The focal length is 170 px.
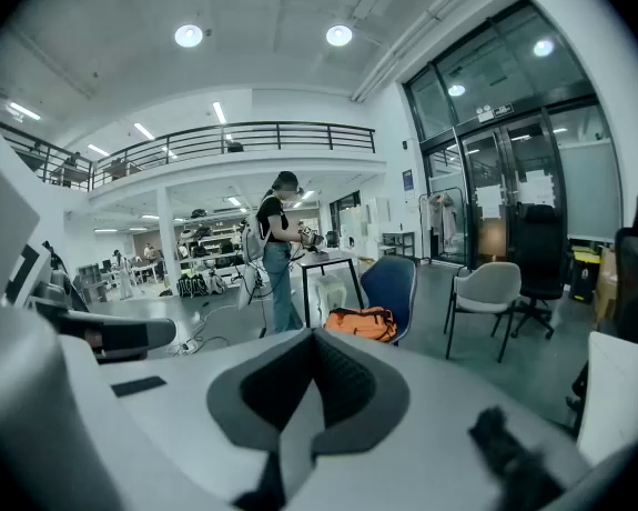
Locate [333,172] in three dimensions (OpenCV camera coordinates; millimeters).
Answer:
(359, -2013, 3810)

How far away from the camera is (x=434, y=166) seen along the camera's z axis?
9.682 ft

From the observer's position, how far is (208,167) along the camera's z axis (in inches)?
108.78

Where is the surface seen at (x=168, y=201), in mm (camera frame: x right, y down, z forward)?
(-3188, -1117, 2706)

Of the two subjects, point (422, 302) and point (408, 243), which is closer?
point (422, 302)

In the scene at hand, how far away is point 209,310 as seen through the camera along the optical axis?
2290 mm

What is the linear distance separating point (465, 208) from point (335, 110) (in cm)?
394.8

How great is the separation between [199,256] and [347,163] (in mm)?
4033

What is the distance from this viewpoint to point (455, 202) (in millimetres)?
2567

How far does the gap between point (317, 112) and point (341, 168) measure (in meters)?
1.70

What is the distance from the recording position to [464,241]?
258.5 centimetres

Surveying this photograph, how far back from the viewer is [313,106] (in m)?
3.45

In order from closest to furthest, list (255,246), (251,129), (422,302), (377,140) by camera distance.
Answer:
(255,246)
(422,302)
(251,129)
(377,140)

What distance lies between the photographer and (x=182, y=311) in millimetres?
2251

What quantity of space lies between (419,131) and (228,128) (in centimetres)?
436.6

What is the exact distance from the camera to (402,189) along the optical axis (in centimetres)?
360.5

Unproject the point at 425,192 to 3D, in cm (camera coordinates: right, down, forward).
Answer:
(233.9, -135.4, 318.9)

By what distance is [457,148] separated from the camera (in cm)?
226.9

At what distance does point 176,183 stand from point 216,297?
246.4cm

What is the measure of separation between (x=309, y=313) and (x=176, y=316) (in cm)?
224.3

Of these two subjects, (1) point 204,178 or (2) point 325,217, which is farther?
(2) point 325,217

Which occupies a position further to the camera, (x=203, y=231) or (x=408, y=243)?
(x=408, y=243)

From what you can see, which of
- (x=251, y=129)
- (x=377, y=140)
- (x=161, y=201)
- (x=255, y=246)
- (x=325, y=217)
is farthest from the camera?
(x=325, y=217)
